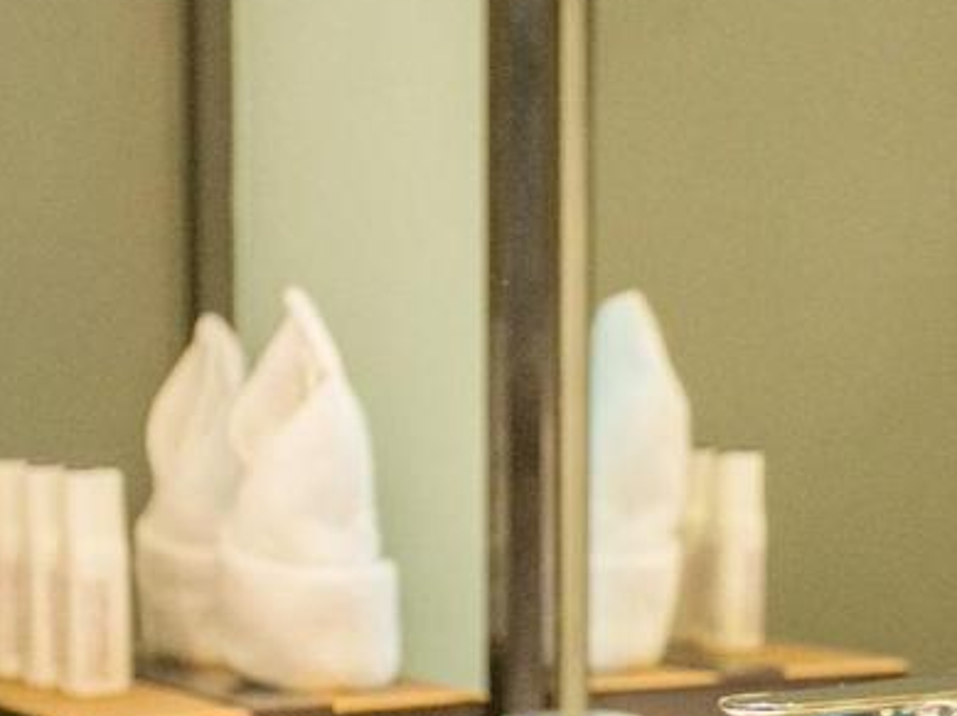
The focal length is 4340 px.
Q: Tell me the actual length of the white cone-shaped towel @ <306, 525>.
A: End to end, the white cone-shaped towel @ <306, 525> spans about 15 cm.
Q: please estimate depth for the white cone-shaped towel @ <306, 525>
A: The photo places the white cone-shaped towel @ <306, 525> at a depth of 165 cm.
